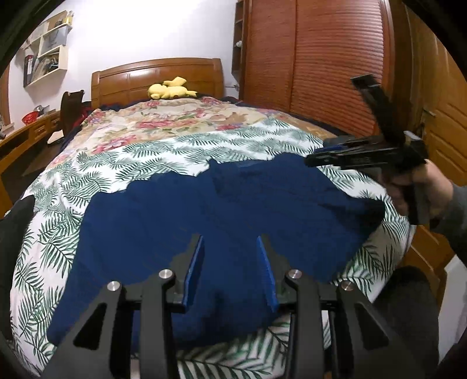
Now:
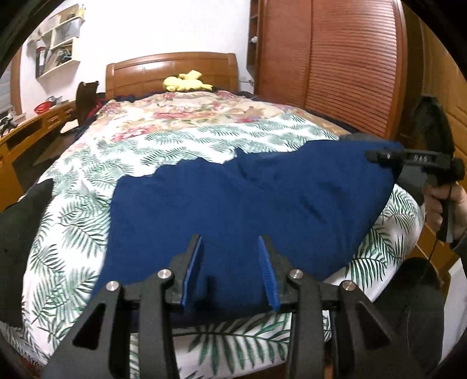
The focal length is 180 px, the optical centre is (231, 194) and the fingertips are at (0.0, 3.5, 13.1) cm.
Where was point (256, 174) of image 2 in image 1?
[231, 184]
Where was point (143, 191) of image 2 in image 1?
[115, 208]
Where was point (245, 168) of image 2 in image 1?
[219, 179]
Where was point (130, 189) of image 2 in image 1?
[103, 206]
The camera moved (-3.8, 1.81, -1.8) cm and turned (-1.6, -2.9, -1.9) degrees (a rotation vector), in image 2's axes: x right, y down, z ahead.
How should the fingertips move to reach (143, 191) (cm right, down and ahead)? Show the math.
Match in image 1: (115, 208)
Lens distortion: too large to triangulate
Depth by eye ≈ 28.3 cm
Right of the camera ≈ -15.1 cm
Down from the camera ≈ -0.4 cm
Offset = (right, down, depth) - fingertips = (-15.1, -0.4, 28.3) - (0.0, 3.5, 13.1) = (-15.1, -3.9, 15.2) cm
Would the fingertips close on that exact spot? no
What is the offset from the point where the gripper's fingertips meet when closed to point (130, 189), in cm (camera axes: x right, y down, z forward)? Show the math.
Match in image 1: (103, 206)
Lens distortion: too large to triangulate
Depth by eye ≈ 29.0 cm
Right of the camera ≈ -18.3 cm
Down from the camera ≈ -0.8 cm
Offset = (right, down, depth) - fingertips = (-18.3, -0.8, 29.0) - (0.0, 3.5, 13.1) = (-18.3, -4.3, 15.9) cm
Would the fingertips close on that exact spot? no
